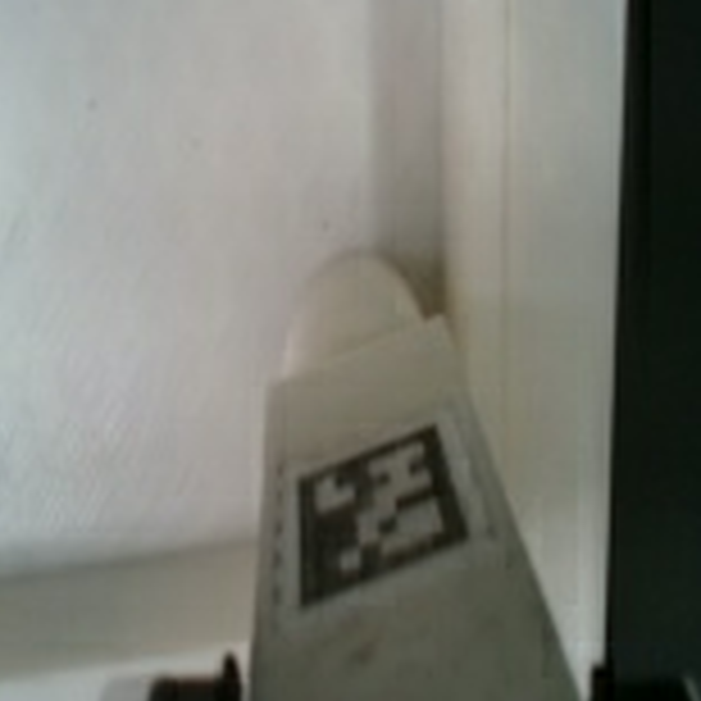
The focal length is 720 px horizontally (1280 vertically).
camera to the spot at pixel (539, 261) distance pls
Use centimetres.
~12.9 centimetres
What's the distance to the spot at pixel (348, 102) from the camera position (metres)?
~0.147 metres
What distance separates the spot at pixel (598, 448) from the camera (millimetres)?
~135 millimetres
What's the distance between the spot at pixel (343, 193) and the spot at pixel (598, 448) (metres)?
~0.058 metres
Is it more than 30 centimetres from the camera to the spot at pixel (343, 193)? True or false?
False
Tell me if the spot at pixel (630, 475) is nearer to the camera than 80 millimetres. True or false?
False
